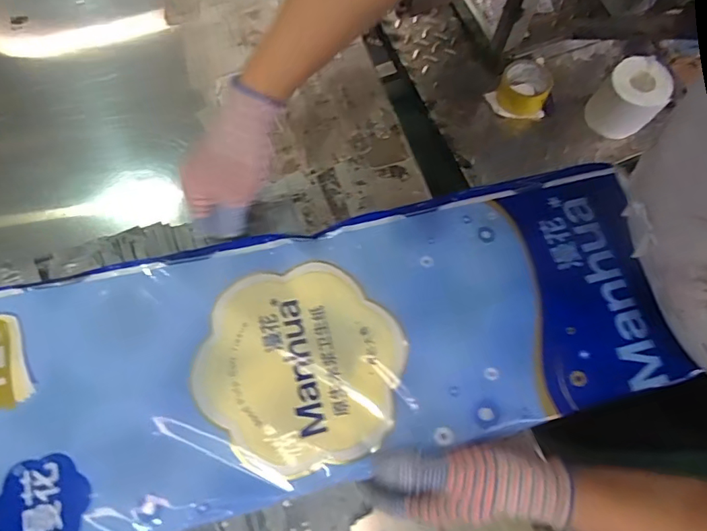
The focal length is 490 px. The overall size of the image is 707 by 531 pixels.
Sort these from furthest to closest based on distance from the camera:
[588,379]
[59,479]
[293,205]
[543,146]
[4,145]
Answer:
[4,145] > [543,146] > [293,205] > [588,379] > [59,479]

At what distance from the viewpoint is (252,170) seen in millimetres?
386

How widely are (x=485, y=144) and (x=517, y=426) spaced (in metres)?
0.658

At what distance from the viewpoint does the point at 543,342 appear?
1.322ft

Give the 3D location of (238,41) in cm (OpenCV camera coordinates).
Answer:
(-14.6, -28.4, 62.3)

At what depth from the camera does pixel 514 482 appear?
1.149ft

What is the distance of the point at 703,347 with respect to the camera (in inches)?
12.25

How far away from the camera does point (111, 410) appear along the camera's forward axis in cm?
36.2

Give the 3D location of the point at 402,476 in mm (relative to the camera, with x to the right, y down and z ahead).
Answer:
(36, 154, 358)

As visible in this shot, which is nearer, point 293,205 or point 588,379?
point 588,379

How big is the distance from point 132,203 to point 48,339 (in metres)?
0.906

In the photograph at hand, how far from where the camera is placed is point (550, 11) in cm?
105.6

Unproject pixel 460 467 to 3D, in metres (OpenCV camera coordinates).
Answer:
(0.077, 0.145, 0.353)

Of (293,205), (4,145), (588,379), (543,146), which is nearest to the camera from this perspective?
(588,379)

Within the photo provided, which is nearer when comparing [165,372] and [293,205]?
[165,372]

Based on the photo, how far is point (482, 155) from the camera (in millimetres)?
919

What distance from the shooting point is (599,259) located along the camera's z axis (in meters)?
0.434

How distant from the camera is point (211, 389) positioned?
1.224 ft

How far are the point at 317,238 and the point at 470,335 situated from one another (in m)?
0.151

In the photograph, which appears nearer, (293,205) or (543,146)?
(293,205)

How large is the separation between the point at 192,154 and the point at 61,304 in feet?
0.504

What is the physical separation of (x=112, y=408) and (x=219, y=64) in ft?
1.414

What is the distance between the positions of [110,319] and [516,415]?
325 mm
